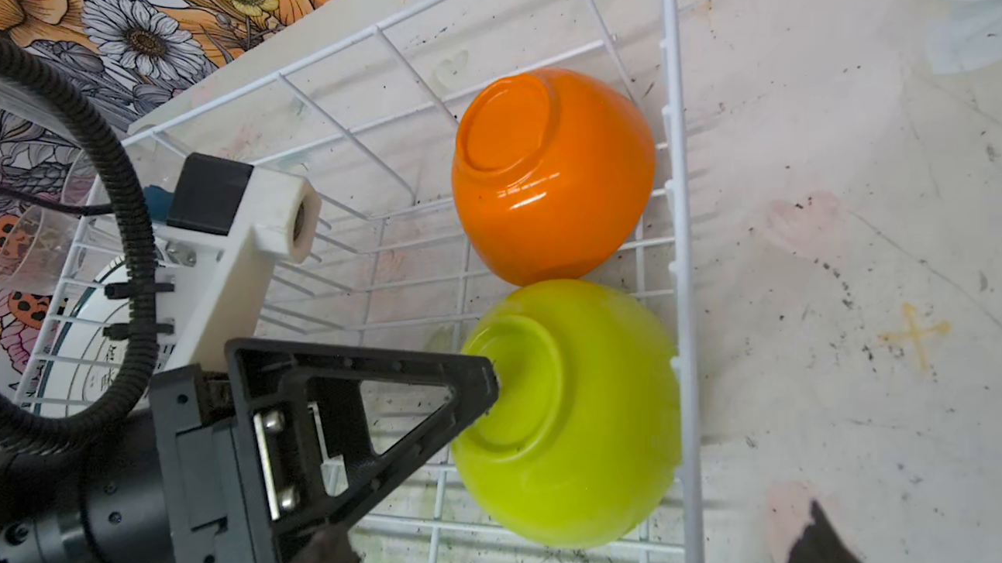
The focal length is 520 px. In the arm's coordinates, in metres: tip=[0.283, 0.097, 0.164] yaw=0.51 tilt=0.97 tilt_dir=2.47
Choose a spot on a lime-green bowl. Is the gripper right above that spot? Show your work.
Lime-green bowl: at (567, 461)
Going straight down, the gripper lands at: (742, 518)
Gap right in the picture ~ -0.043 m
Gap up in the picture ~ 0.019 m
Picture right, in the arm's axes = (cos(yaw), sin(yaw)) = (cos(0.51), sin(0.51)) = (0.873, 0.488)
Picture up, in the arm's axes = (-sin(yaw), cos(yaw)) = (-0.488, 0.873)
Move = gap right * picture right + gap up * picture up = -0.043 * (0.873, 0.488) + 0.019 * (-0.488, 0.873) = (-0.047, -0.004) m
Target = tip + move = (0.283, 0.097) + (-0.047, -0.004) = (0.236, 0.093) m
Distance to move = sqrt((-0.047)**2 + (-0.004)**2) = 0.047 m
Lined up (within 0.02 m)? 0.047 >= 0.02, so no
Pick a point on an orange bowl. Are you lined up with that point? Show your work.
Orange bowl: at (552, 164)
Going straight down, the gripper lands at: (742, 518)
Gap right in the picture ~ -0.051 m
Gap up in the picture ~ 0.138 m
Picture right, in the arm's axes = (cos(yaw), sin(yaw)) = (cos(0.51), sin(0.51)) = (0.873, 0.488)
Picture up, in the arm's axes = (-sin(yaw), cos(yaw)) = (-0.488, 0.873)
Move = gap right * picture right + gap up * picture up = -0.051 * (0.873, 0.488) + 0.138 * (-0.488, 0.873) = (-0.112, 0.096) m
Target = tip + move = (0.283, 0.097) + (-0.112, 0.096) = (0.171, 0.193) m
Distance to move = sqrt((-0.112)**2 + 0.096**2) = 0.148 m
Lined up (within 0.02 m)? 0.148 >= 0.02, so no
